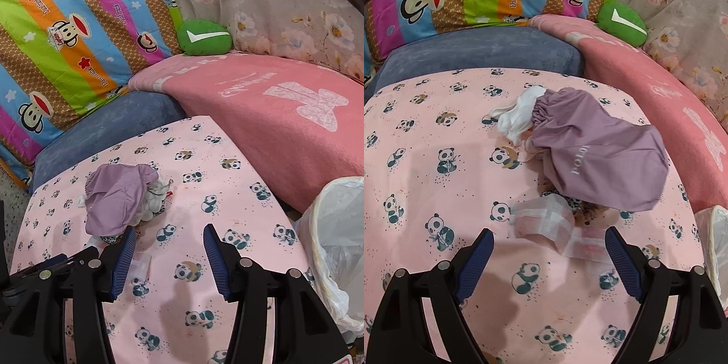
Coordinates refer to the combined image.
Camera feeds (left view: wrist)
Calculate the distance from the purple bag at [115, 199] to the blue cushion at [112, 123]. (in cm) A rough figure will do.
Around 54 centimetres.
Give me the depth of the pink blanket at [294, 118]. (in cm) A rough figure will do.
29 centimetres from the camera.
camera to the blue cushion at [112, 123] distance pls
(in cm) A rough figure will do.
63 centimetres from the camera.
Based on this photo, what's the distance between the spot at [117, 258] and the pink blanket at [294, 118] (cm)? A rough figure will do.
Just about 39 centimetres.
